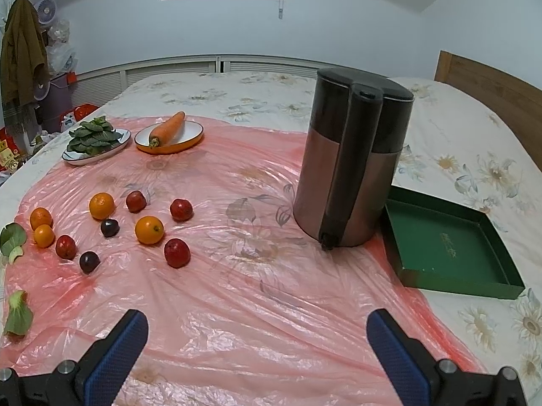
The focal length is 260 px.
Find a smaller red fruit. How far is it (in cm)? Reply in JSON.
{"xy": [177, 251], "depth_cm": 30.0}
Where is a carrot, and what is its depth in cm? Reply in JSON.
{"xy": [163, 134], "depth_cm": 52.0}
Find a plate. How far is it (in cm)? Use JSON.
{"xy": [191, 134], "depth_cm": 58.5}
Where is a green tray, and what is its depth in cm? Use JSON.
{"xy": [446, 246], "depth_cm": 37.5}
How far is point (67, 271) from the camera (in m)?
0.279
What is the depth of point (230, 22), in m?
1.419
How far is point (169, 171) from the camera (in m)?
0.462
